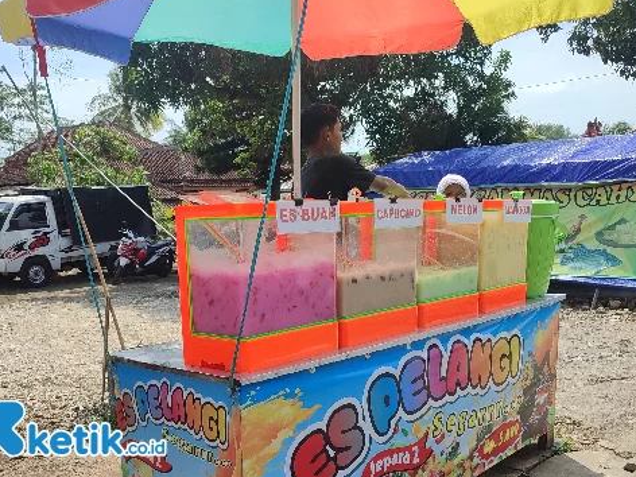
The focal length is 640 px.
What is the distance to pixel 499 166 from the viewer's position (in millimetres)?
10882

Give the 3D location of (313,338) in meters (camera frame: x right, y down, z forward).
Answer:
(-0.02, 0.40, 2.55)

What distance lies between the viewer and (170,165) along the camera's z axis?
3110 centimetres

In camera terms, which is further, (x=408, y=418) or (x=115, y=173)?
(x=115, y=173)

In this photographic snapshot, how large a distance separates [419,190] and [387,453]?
9.79 m

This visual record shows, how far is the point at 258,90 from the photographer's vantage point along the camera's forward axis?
16867 mm

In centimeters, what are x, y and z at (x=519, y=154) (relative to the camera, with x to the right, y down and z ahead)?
(358, -150, 1123)

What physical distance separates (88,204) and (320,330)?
1300 cm

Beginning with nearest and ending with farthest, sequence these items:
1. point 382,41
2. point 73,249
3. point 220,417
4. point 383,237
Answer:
point 220,417 < point 383,237 < point 382,41 < point 73,249

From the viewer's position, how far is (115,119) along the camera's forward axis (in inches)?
1435

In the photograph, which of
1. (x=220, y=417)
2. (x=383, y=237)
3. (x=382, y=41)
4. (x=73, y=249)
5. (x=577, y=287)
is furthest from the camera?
(x=73, y=249)

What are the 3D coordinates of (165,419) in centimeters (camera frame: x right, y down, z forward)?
(-61, 73, 259)

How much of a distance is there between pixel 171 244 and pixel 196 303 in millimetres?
12532

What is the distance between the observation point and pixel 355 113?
57.3 feet

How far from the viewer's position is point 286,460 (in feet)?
7.88

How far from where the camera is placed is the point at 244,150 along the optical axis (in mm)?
18041

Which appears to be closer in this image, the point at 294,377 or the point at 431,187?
the point at 294,377

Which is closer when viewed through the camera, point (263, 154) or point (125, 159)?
point (263, 154)

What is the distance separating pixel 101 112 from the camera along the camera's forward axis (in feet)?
122

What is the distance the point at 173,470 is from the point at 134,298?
9072mm

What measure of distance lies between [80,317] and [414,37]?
23.3 ft

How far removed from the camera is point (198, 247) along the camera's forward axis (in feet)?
7.84

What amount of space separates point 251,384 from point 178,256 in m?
0.58
